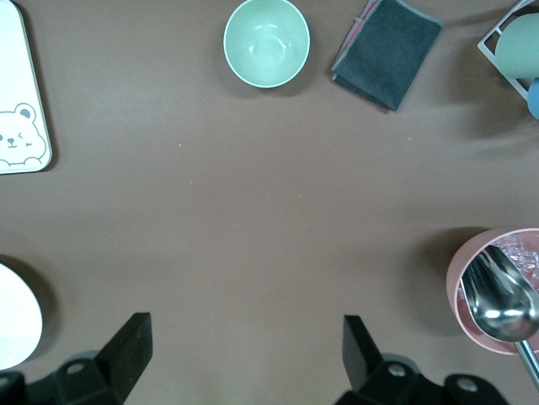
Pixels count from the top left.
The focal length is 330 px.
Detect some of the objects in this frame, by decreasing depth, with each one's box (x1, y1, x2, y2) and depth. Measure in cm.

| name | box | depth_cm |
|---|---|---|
| white round plate | [0, 264, 43, 370] | 59.4 |
| white bear tray | [0, 0, 51, 174] | 54.2 |
| pink bowl | [446, 228, 539, 354] | 49.9 |
| metal spoon | [462, 246, 539, 390] | 48.6 |
| mint green bowl | [223, 0, 310, 88] | 48.5 |
| dark green cloth | [332, 0, 442, 111] | 47.5 |

